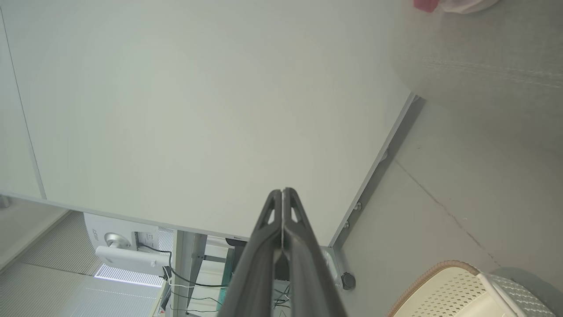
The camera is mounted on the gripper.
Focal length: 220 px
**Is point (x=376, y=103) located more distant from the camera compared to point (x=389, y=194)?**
Nope

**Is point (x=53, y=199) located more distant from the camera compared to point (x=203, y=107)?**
Yep

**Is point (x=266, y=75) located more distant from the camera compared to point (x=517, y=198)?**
Yep

